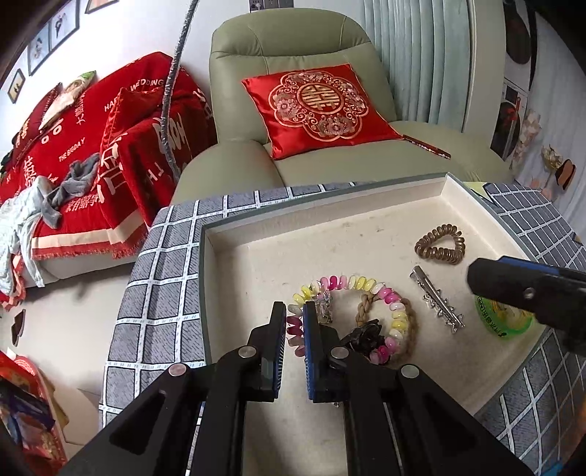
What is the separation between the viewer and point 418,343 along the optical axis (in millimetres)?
133

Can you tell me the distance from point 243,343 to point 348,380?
0.10 metres

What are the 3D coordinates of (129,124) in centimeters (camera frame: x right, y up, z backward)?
(-58.3, 44.0, -53.8)

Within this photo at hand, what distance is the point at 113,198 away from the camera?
1.602ft

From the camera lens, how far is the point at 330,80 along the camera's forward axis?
1.943ft

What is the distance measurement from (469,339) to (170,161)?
2.108 feet

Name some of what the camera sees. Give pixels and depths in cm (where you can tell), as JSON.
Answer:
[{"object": "pink-and-yellow spiral hair tie", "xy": [352, 284]}, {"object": "red-covered sofa", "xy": [92, 147]}, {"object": "green round lid", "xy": [505, 322]}, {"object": "brown braided ring", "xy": [410, 330]}, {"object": "white tray", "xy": [330, 209], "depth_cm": 21.4}, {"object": "green armchair", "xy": [293, 44]}]

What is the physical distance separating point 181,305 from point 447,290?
227 mm

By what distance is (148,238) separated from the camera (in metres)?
0.23

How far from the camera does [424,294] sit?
15.8cm

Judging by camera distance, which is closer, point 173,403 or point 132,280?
point 173,403

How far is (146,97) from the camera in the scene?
23.22 inches

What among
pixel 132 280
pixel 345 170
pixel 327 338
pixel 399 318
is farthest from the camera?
pixel 345 170

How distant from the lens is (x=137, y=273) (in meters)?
0.19

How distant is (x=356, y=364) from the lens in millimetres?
72

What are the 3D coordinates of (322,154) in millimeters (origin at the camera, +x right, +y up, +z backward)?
(72, 252, -556)

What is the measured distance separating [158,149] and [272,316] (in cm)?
68.4

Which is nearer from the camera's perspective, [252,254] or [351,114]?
[252,254]
